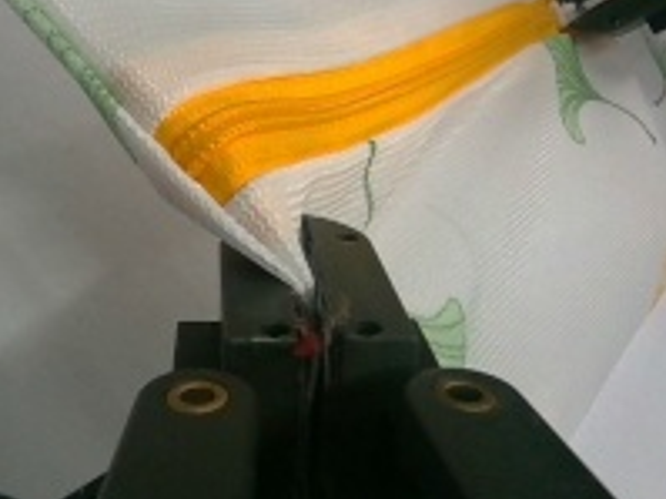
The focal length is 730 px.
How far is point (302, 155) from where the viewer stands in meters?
0.161

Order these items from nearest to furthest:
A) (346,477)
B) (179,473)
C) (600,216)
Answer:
(179,473) → (346,477) → (600,216)

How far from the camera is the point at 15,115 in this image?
0.396ft

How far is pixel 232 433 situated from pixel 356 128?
12.2 centimetres

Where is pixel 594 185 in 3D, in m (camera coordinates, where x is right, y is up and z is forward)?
(0.081, 0.020, 0.244)

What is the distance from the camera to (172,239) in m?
0.123

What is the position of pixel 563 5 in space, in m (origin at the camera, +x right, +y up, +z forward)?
(0.082, 0.089, 0.280)

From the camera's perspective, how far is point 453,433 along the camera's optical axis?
0.224 ft

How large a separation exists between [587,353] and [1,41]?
6.39 inches

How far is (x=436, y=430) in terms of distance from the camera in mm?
68

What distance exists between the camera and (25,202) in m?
0.117

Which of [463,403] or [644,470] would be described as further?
[644,470]

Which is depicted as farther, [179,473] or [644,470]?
[644,470]

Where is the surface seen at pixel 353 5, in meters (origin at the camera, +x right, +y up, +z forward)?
(0.005, 0.067, 0.204)

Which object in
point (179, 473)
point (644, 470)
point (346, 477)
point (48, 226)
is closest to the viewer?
point (179, 473)

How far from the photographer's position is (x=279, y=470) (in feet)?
0.263

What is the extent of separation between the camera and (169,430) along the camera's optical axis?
66 mm

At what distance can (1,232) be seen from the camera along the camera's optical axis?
11.3cm

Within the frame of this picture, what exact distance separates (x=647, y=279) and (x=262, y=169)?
0.476 ft

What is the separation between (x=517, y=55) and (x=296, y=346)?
195 mm

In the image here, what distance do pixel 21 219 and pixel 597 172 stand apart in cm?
19.3

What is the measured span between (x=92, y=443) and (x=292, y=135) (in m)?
0.082

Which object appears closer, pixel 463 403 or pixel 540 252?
pixel 463 403
